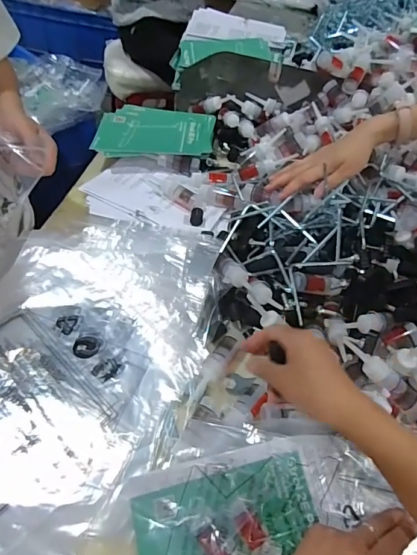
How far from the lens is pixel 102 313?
1.783ft

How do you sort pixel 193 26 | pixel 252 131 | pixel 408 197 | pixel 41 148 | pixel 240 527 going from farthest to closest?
1. pixel 193 26
2. pixel 252 131
3. pixel 408 197
4. pixel 41 148
5. pixel 240 527

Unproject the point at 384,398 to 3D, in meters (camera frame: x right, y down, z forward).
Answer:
(0.191, 0.131, 0.461)

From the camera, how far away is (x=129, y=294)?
1.824 ft

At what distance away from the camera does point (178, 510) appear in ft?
1.274

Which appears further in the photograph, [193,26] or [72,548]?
[193,26]

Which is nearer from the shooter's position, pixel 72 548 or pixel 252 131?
pixel 72 548

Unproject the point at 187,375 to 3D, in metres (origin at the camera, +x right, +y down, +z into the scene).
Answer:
(-0.025, 0.114, 0.493)

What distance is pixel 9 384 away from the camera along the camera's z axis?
47.0 cm

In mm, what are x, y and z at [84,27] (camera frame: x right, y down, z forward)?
(-630, -1265, 2149)

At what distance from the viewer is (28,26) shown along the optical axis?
2.185 metres

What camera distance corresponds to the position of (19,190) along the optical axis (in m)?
0.542

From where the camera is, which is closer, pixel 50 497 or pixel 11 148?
pixel 50 497

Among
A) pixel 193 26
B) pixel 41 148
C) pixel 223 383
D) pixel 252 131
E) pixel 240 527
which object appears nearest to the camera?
pixel 240 527

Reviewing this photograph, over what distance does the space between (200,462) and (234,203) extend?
391mm

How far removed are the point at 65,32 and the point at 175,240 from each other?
2104mm

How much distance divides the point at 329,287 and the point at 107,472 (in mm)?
345

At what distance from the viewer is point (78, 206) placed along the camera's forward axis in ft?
2.198

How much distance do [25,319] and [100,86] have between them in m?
1.259

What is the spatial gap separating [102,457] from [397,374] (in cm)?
32.2

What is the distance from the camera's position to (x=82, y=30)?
2.160 metres

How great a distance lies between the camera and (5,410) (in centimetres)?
45.4

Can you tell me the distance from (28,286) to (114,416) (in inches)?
8.72
